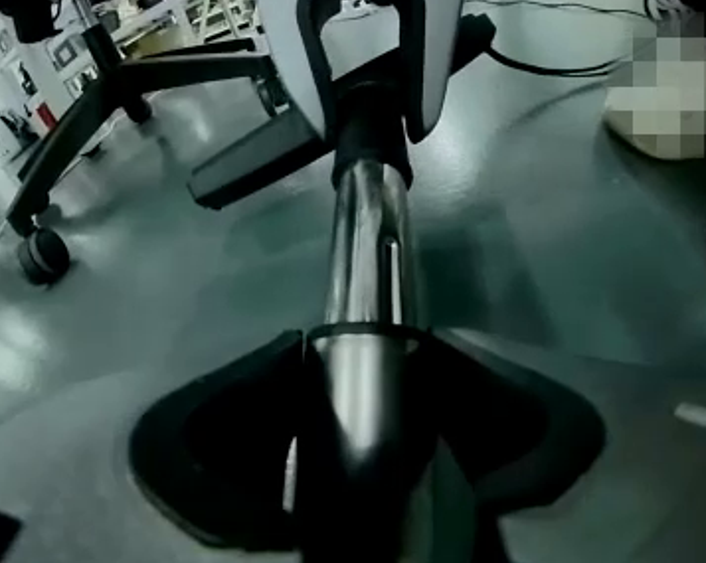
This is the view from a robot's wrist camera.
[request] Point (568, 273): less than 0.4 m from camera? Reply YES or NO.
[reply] YES.
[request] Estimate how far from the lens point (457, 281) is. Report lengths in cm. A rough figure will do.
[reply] 19 cm.
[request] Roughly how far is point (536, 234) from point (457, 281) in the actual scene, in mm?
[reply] 70 mm.
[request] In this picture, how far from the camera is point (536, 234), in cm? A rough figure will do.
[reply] 19 cm.
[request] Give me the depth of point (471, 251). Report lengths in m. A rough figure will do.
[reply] 0.20 m.
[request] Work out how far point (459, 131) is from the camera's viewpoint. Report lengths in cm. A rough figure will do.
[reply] 28 cm.
